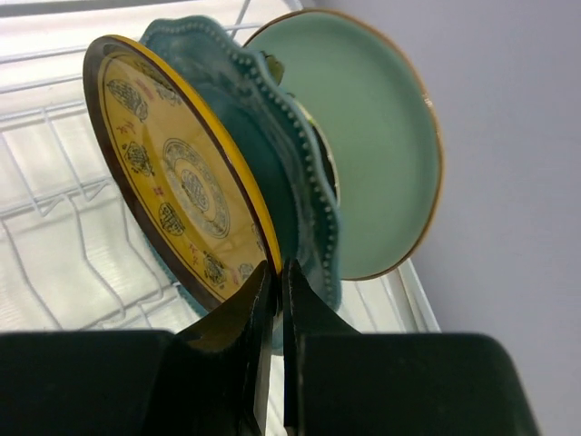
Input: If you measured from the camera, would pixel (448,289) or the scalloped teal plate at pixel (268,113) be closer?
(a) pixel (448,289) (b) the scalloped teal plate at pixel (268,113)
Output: b
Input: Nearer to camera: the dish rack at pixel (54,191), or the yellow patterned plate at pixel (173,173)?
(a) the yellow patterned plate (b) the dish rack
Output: a
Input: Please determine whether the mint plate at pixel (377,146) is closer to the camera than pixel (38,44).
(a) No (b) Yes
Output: b
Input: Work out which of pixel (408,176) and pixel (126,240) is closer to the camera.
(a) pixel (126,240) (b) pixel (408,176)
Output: b
